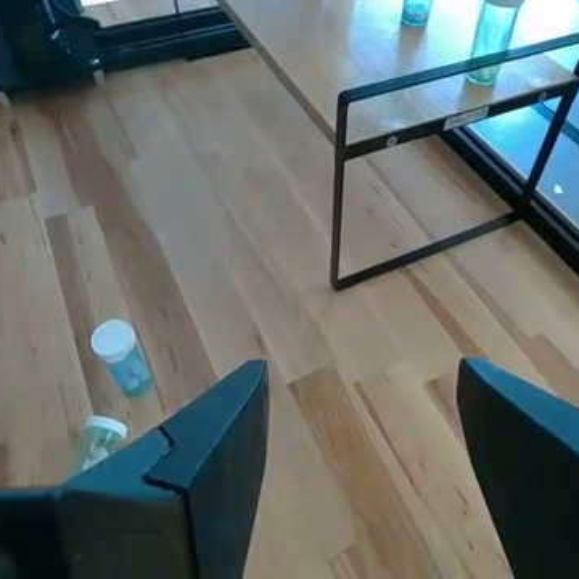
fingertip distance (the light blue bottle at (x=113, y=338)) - 10.5 in
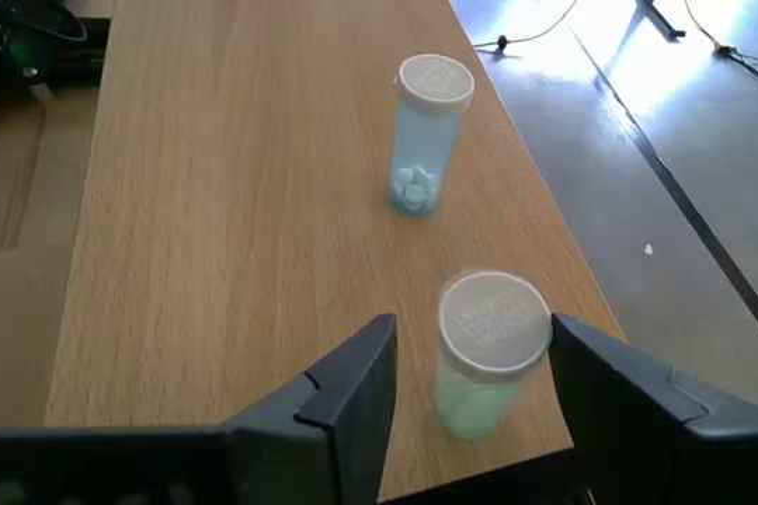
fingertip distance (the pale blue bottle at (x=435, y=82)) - 3.4 in
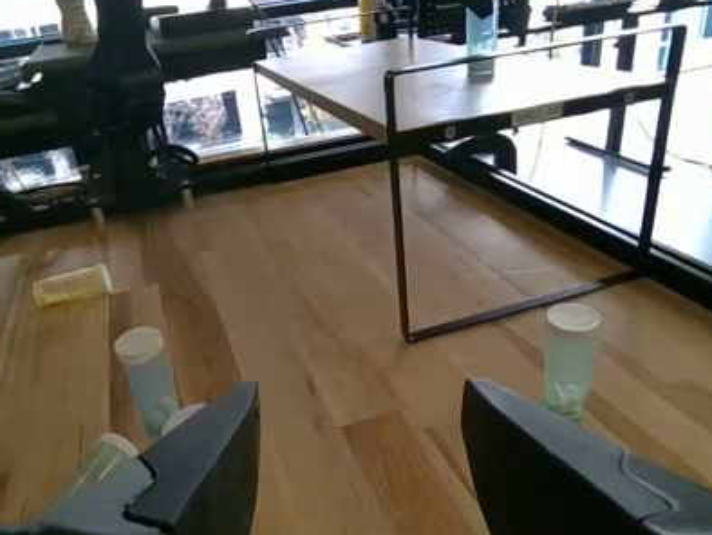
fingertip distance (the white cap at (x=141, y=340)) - 9.9 in
